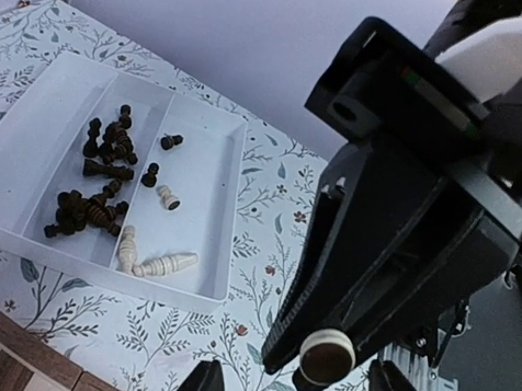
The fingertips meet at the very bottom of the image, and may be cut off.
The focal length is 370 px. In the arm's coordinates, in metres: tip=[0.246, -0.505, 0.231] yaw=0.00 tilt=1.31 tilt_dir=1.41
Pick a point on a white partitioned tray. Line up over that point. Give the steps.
White partitioned tray: at (2, 196)
Spot straight below the gripper: (296, 377)
Gap right in the image ≈ -0.194 m
Gap up in the image ≈ 0.164 m
Image right, in the arm's axes = (cos(yaw), sin(yaw)) = (cos(0.00), sin(0.00)) = (1.000, 0.000)
Image up, in the arm's axes = (-sin(yaw), cos(yaw)) = (0.000, 1.000)
Move = gap right × image right + gap up × image up = -0.194 × (1.000, 0.000) + 0.164 × (0.000, 1.000) = (-0.194, 0.164) m
Goal = tip + move = (0.246, -0.505) + (-0.194, 0.164) = (0.052, -0.341) m
Length of the move = √((-0.194)² + 0.164²) = 0.254 m
Already lined up (within 0.02 m)? 0.254 ≥ 0.02, so no
